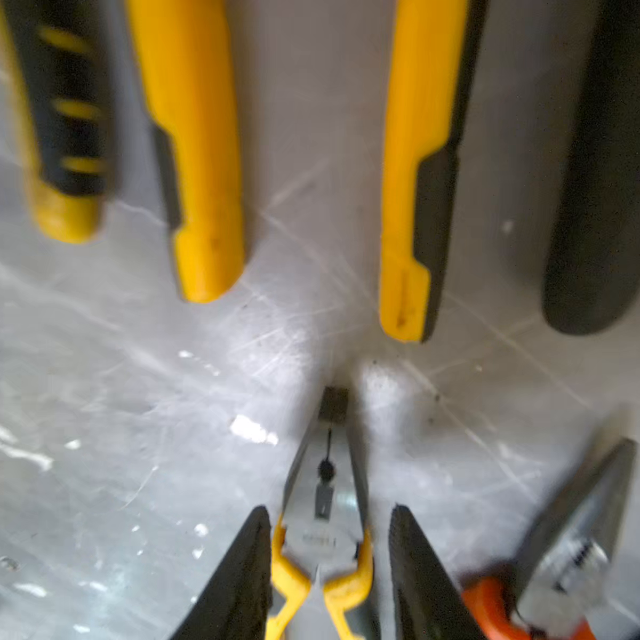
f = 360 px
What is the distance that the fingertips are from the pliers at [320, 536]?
Something like 1.1cm.

